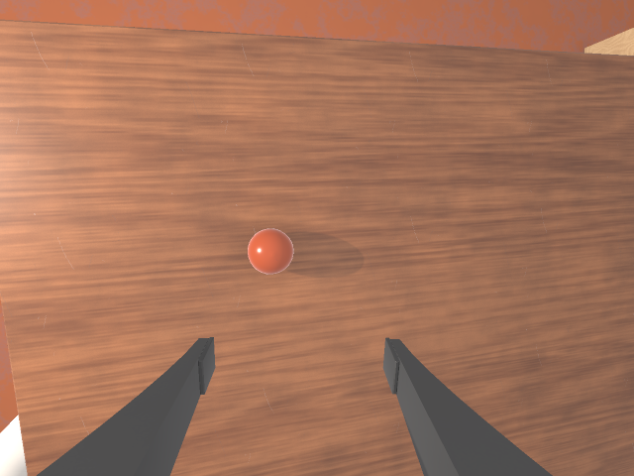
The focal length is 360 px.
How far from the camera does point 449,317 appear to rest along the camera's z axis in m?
0.443

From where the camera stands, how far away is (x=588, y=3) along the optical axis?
52.73 inches

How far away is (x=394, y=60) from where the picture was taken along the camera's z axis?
39.1 centimetres

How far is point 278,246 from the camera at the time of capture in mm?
341

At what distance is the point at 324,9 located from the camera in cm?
112.4

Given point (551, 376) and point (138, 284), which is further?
point (551, 376)

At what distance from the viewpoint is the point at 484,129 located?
42.5 centimetres

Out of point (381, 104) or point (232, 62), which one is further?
point (381, 104)

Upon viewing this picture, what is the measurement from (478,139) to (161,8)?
3.326 feet

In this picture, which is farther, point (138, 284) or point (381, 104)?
point (381, 104)

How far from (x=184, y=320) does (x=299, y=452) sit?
203 millimetres

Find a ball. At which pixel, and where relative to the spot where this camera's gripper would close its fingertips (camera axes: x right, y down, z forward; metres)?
[270,251], offset (-0.036, -0.034, 0.190)

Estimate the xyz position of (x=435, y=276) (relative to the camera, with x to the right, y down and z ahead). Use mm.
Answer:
(141, 45, 432)

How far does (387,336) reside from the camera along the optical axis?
1.398 ft

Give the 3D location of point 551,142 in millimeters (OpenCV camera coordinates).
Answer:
(289, -118, 448)

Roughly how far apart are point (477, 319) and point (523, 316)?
0.221ft

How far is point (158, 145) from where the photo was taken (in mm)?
347

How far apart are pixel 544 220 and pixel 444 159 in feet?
0.532
